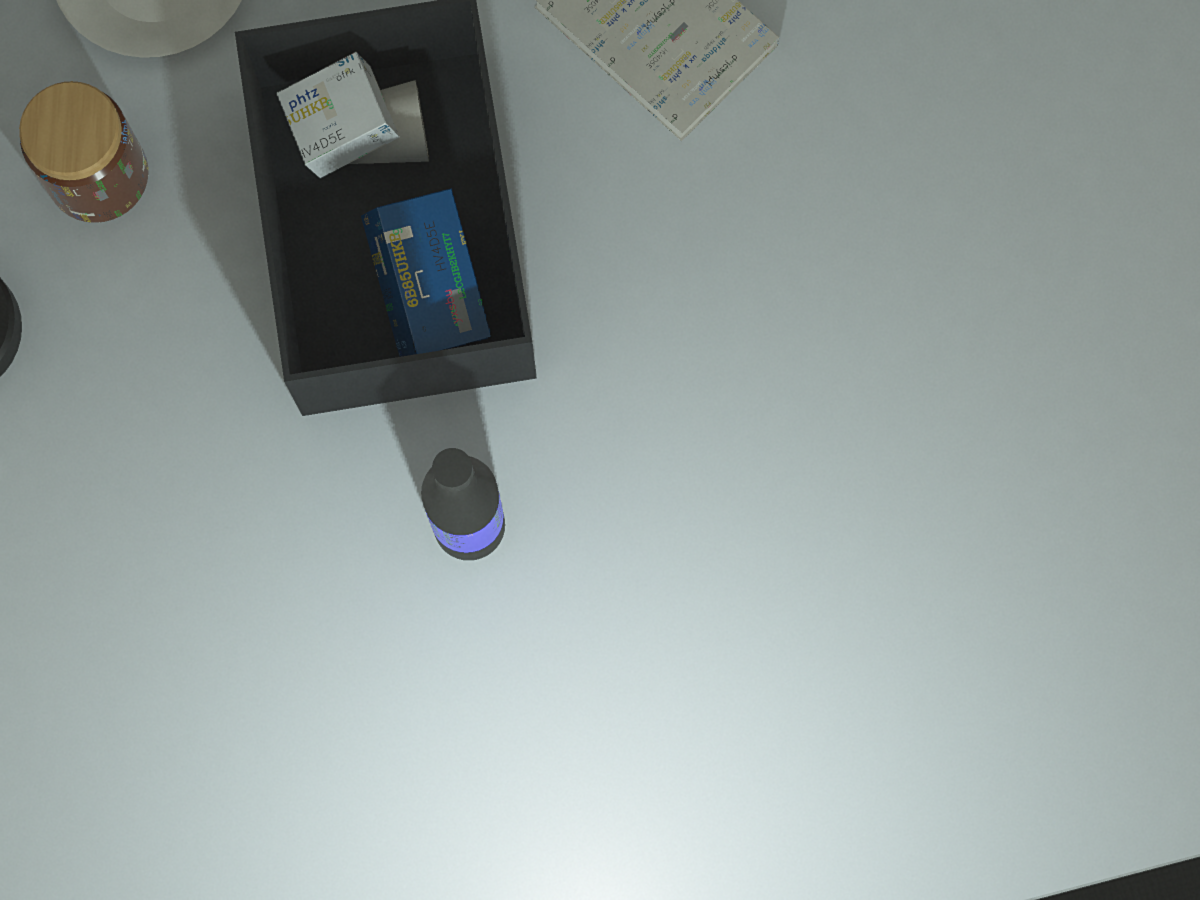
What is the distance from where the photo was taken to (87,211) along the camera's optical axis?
83.01 inches

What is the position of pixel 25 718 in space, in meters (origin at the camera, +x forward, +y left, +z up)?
(2.054, 0.471, -0.220)

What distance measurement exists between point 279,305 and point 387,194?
191 mm

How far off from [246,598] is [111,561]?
0.118 m

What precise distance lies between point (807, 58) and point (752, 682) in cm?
54.7

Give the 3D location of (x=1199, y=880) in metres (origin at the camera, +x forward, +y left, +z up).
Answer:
(2.936, -0.703, -0.505)

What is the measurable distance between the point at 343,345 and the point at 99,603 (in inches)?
11.64

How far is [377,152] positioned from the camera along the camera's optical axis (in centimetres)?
210.4

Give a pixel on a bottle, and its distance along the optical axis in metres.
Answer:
(463, 505), 1.915 metres

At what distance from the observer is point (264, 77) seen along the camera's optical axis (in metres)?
2.147

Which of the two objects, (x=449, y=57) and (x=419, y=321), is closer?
(x=419, y=321)

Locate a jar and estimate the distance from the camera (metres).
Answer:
(83, 151), 2.031 metres

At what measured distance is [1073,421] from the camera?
210.4 centimetres

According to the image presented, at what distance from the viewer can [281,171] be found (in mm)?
2151

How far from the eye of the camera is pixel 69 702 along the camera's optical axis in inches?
80.97

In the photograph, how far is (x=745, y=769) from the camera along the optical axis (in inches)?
80.40

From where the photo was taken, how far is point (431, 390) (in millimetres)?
2095

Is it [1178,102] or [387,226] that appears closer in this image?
[387,226]
